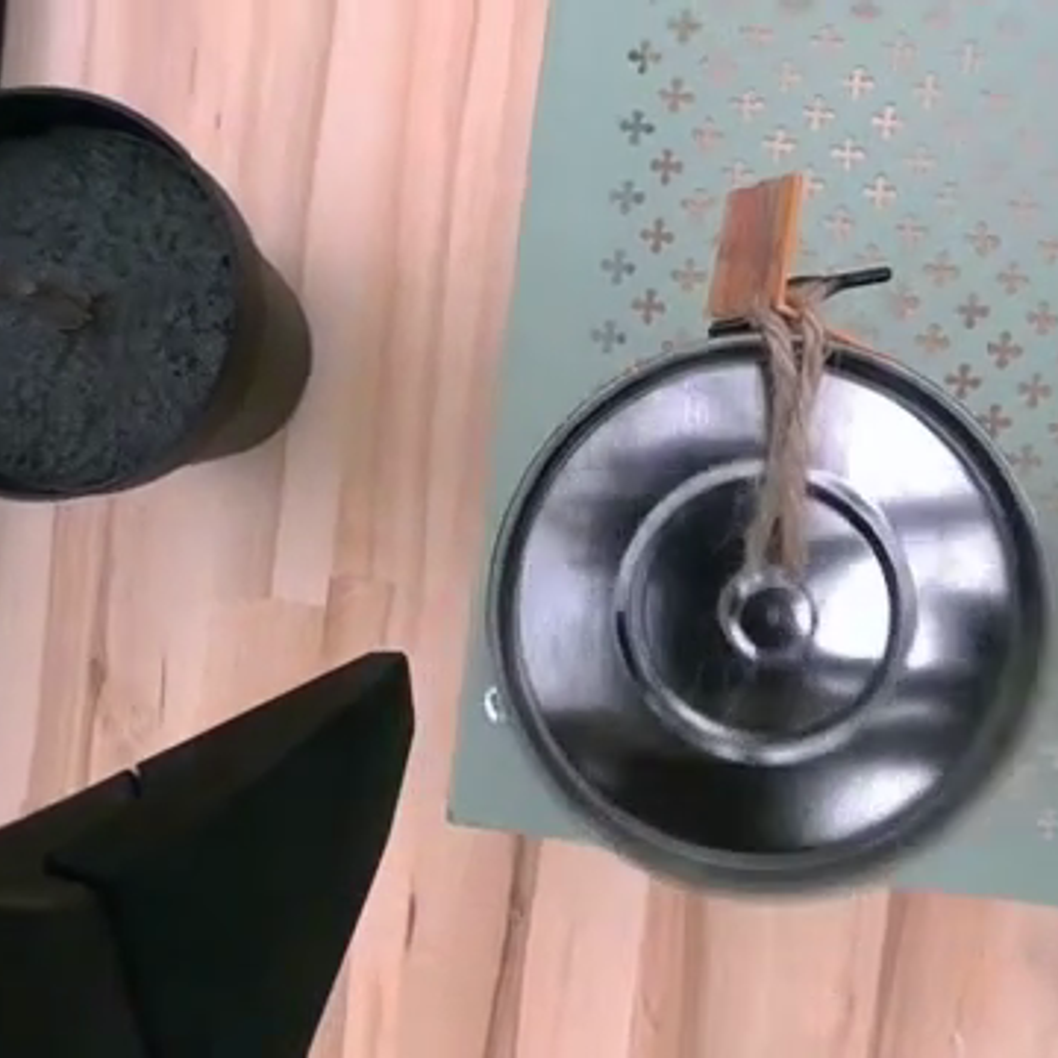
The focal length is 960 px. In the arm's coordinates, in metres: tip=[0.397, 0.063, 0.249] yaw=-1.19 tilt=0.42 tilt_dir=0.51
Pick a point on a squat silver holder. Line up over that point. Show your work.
Squat silver holder: pixel (762, 606)
Going straight down, the gripper lands at: (753, 689)
Offset right in the image ≈ 0.002 m
Offset up in the image ≈ 0.010 m
Image right, in the arm's axes = (cos(yaw), sin(yaw)) = (cos(-1.19), sin(-1.19)) = (0.372, -0.928)
Image up, in the arm's axes = (-sin(yaw), cos(yaw)) = (0.928, 0.372)
Move = offset right * image right + offset up * image up = 0.002 * (0.372, -0.928) + 0.010 * (0.928, 0.372) = (0.010, 0.002) m
Target = tip + move = (0.397, 0.063) + (0.010, 0.002) = (0.407, 0.065) m
Distance to move = sqrt(0.010^2 + 0.002^2) = 0.010 m
Lined up to begin with (within 0.02 m)? 0.010 < 0.02, so yes
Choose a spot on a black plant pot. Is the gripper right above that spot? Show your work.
Black plant pot: pixel (69, 286)
Going straight down, the gripper lands at: (753, 689)
Offset right in the image ≈ -0.198 m
Offset up in the image ≈ 0.105 m
Image right, in the arm's axes = (cos(yaw), sin(yaw)) = (cos(-1.19), sin(-1.19)) = (0.372, -0.928)
Image up, in the arm's axes = (-sin(yaw), cos(yaw)) = (0.928, 0.372)
Move = offset right * image right + offset up * image up = -0.198 * (0.372, -0.928) + 0.105 * (0.928, 0.372) = (0.024, 0.223) m
Target = tip + move = (0.397, 0.063) + (0.024, 0.223) = (0.421, 0.286) m
Distance to move = sqrt(0.024^2 + 0.223^2) = 0.224 m
Lined up (within 0.02 m)? 0.224 >= 0.02, so no
